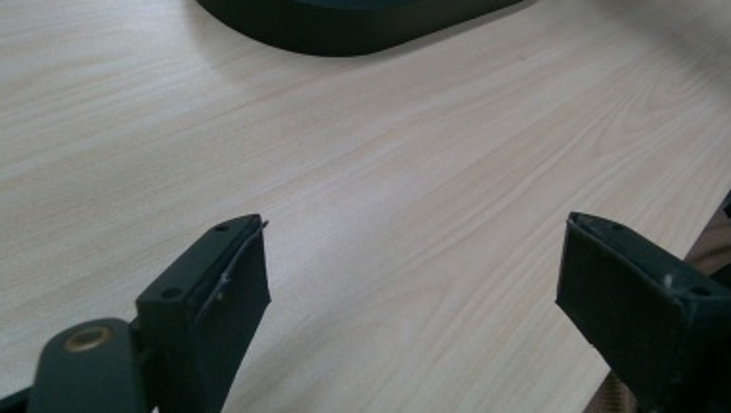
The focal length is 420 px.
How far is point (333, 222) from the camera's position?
6.75 inches

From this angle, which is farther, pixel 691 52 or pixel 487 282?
pixel 691 52

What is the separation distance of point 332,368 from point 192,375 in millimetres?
79

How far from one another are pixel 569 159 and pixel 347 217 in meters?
0.139

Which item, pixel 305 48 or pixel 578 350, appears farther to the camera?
pixel 305 48

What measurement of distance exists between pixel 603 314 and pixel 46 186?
17.8cm

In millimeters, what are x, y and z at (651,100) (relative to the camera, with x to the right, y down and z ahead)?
(204, -76, 291)

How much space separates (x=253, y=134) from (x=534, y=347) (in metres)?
0.149

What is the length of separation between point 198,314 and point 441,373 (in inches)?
4.21

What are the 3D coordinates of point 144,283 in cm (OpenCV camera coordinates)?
(-7.5, 2.6, 14.0)

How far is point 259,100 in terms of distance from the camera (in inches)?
7.71

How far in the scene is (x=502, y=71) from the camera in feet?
0.852

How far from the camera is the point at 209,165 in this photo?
0.171 m

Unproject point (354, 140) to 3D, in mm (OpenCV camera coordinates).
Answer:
(-5, -31, 198)

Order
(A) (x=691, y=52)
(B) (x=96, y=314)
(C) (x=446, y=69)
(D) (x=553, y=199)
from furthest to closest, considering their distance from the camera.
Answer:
(A) (x=691, y=52), (C) (x=446, y=69), (D) (x=553, y=199), (B) (x=96, y=314)

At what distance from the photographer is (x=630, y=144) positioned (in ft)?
0.838

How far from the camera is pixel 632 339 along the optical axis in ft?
0.241

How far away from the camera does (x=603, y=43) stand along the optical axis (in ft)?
1.039

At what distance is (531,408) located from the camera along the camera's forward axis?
5.96 inches

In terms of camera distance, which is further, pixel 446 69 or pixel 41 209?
pixel 446 69

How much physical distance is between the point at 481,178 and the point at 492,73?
0.087m

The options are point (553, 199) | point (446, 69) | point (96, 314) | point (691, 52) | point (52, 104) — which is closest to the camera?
point (96, 314)

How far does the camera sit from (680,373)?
6.5 centimetres
